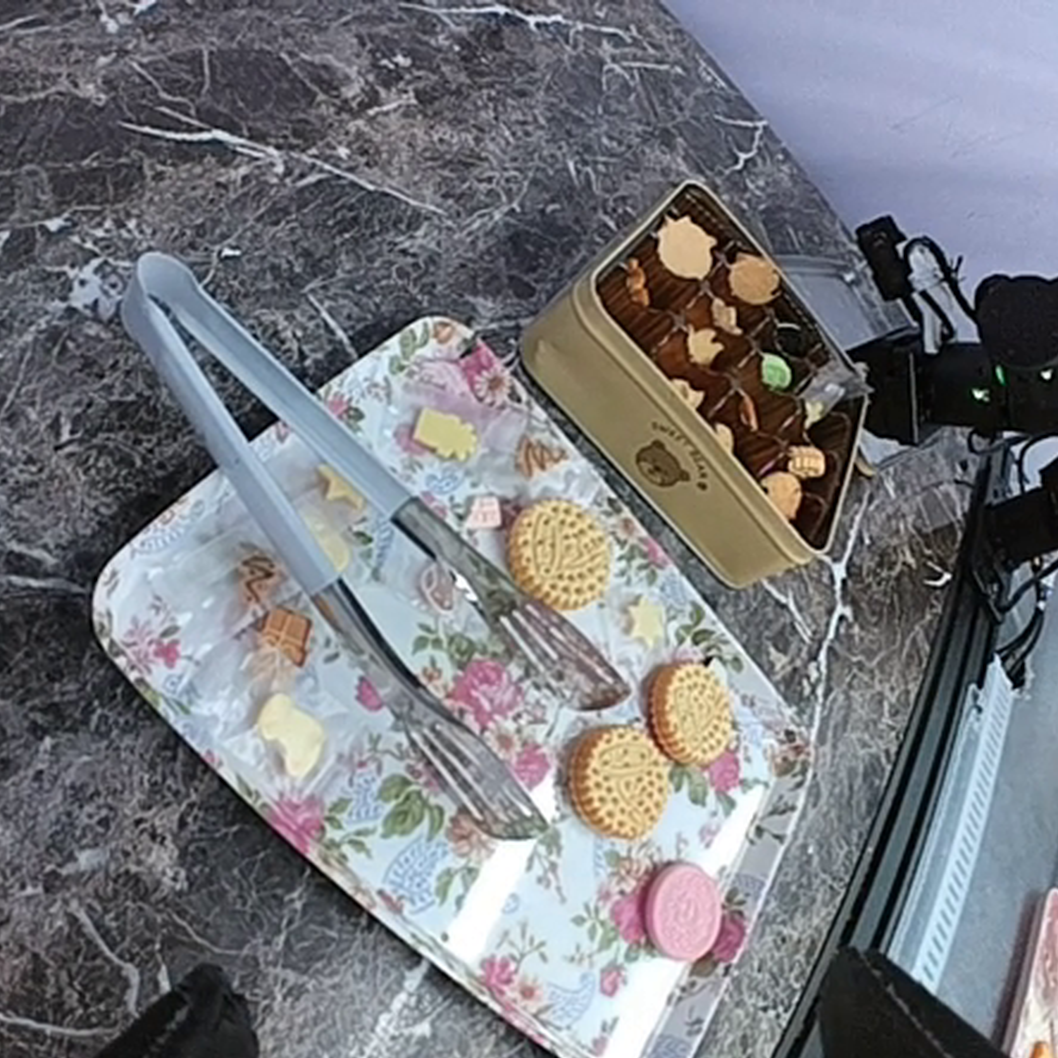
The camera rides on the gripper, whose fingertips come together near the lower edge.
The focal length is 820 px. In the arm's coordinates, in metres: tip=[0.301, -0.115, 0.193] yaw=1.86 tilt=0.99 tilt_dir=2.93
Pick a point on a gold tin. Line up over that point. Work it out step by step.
Gold tin: at (675, 453)
Where the gripper would land: (204, 938)
Gap right in the picture ≈ 0.188 m
Gap up in the picture ≈ 0.217 m
Picture right, in the arm's axes = (cos(yaw), sin(yaw)) = (cos(1.86), sin(1.86)) = (-0.285, 0.958)
Picture up, in the arm's axes = (-sin(yaw), cos(yaw)) = (-0.958, -0.285)
Move = gap right × picture right + gap up × picture up = 0.188 × (-0.285, 0.958) + 0.217 × (-0.958, -0.285) = (-0.261, 0.118) m
New position = tip + move = (0.301, -0.115) + (-0.261, 0.118) = (0.040, 0.003) m
Distance to move = √((-0.261)² + 0.118²) = 0.286 m
Lined up already (within 0.02 m)? 0.286 ≥ 0.02, so no
